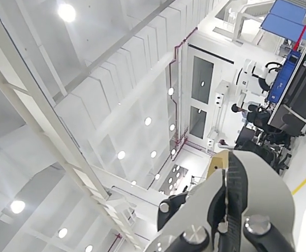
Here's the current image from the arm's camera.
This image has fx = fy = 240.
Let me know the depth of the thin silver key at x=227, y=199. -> Approx. 125 millimeters.
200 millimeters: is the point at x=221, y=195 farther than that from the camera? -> No.
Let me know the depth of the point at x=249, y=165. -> Approx. 120 millimeters.
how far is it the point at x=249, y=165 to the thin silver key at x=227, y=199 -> Approx. 23 millimeters.
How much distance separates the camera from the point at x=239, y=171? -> Approx. 120 millimeters.
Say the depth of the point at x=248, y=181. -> Approx. 109 millimeters.
